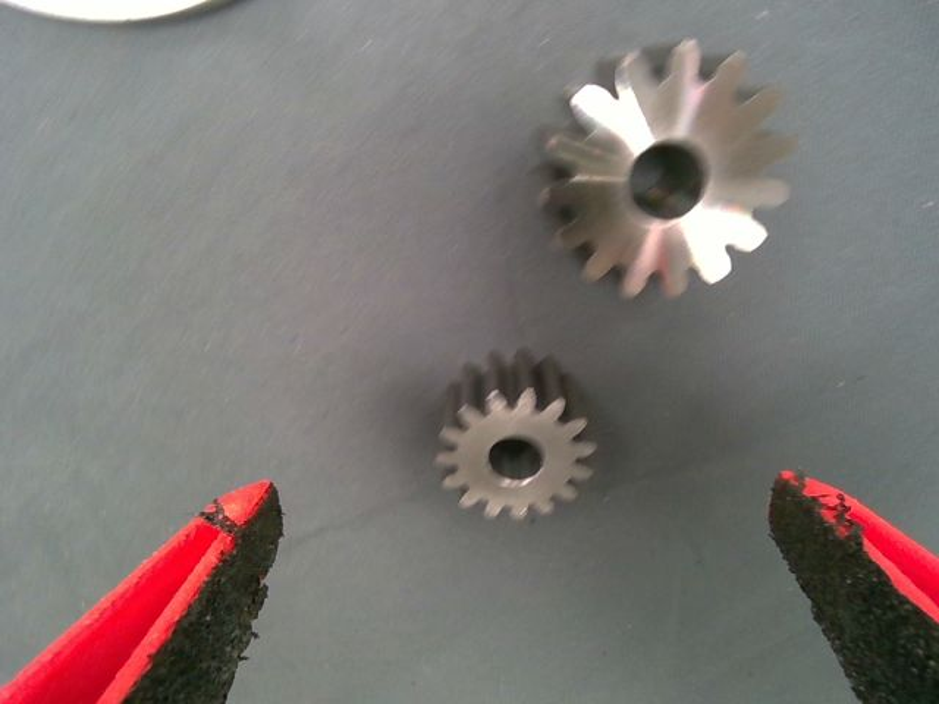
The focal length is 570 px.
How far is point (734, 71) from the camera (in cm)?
10.9
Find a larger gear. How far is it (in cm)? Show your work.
Location: (668, 165)
Endpoints: (564, 246), (778, 93)
Apparent size = √((778 - 564)² + (246 - 93)²) = 263 px
Physical size ≈ 5.2 cm
Depth = focal length × physical size / apparent size = 570 × 5.2 / 263 = 11.3 cm
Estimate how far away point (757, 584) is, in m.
0.20
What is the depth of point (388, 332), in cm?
16.4
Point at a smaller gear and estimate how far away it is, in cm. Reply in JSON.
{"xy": [515, 436], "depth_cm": 16.2}
